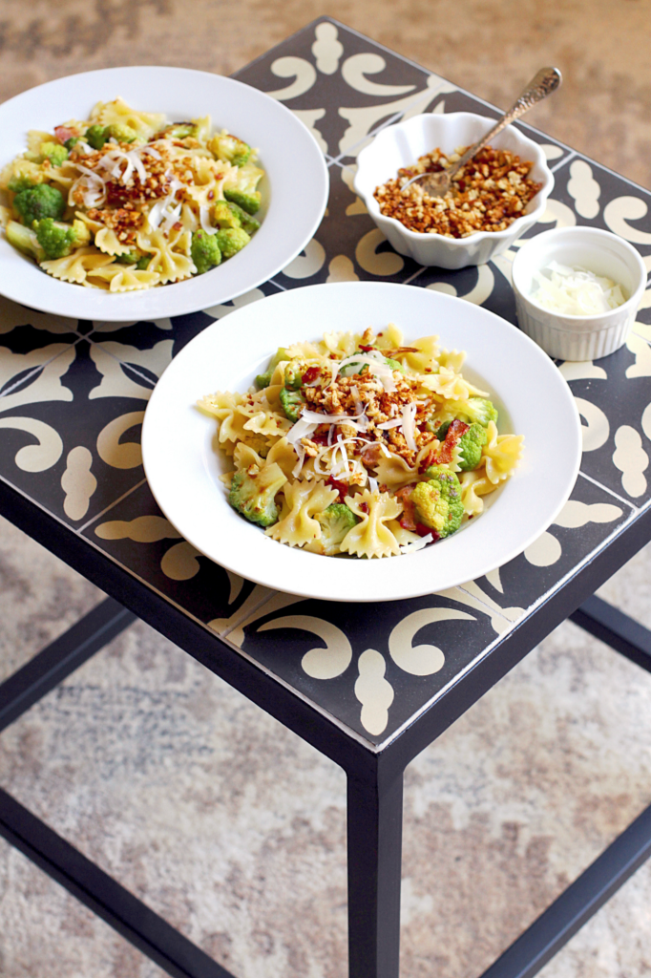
As the crow flies, the green cauliflower floret at (439, 500) to the white ramekin at (448, 139) is 28.8 centimetres.
Seen from the camera, the white ramekin at (448, 139) lies at a depth of 91.5 centimetres.
The distance between the camera and point (435, 400) comes out to 77.5 centimetres.
Between the silver spoon at (514, 113) and the white pasta bowl at (354, 311), the distance is 17.5 centimetres.
The distance between the lens and the silver spoon is 88.5 centimetres.
The distance between the lens and the white pasta bowl at (354, 311) is 81.7 centimetres.
